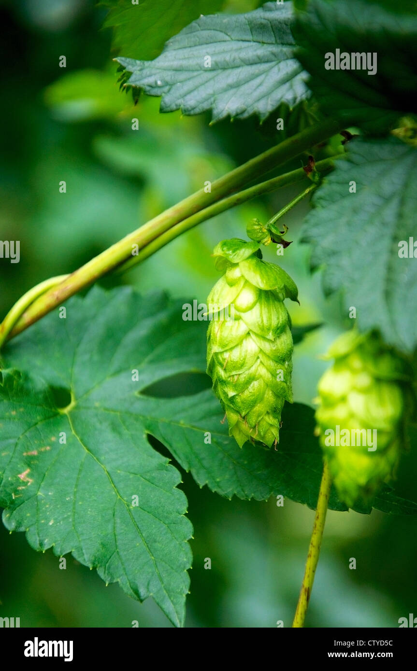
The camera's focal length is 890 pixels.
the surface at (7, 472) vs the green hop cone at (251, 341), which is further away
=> surface at (7, 472)
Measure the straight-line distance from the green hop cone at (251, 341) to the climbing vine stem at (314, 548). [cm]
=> 4.6
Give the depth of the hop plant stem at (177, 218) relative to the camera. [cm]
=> 20.5
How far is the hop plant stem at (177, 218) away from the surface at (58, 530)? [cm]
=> 7.7
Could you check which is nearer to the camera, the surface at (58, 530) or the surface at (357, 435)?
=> surface at (357, 435)
